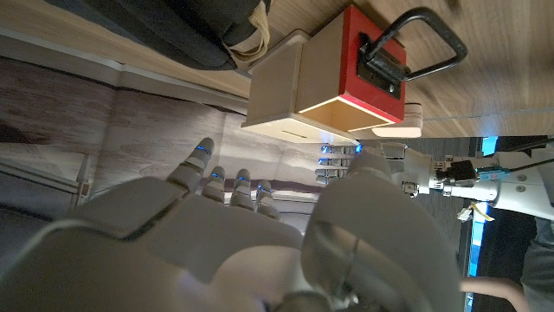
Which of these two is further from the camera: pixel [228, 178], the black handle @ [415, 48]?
Pixel [228, 178]
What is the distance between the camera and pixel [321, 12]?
Approx. 21.8 cm
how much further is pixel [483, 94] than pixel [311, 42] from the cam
Approx. 9.4 cm
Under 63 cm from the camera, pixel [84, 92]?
Yes
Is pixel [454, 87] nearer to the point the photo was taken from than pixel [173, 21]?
No
